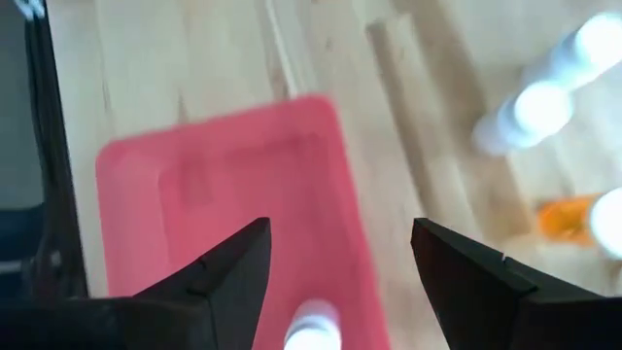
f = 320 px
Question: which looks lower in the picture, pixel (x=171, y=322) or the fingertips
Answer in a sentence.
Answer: In the picture, pixel (x=171, y=322) appears lower than the fingertips.

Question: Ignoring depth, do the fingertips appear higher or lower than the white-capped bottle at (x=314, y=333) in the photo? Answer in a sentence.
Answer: The fingertips are higher in the photo.

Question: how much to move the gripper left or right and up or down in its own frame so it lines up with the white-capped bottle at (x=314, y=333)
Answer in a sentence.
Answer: The gripper should go 1.2 centimetres to the left and 11.2 centimetres down.

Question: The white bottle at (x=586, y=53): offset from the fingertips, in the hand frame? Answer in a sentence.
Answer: The gripper-frame move from the fingertips to the white bottle at (x=586, y=53) is 18.1 centimetres to the right, 5.8 centimetres up and 14.3 centimetres forward.

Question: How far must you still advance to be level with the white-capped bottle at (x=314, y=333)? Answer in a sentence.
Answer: In the pointing direction, the distance still to close between the jaws and the white-capped bottle at (x=314, y=333) is 5.9 centimetres.

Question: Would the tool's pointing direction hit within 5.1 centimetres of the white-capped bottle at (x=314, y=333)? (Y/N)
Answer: N

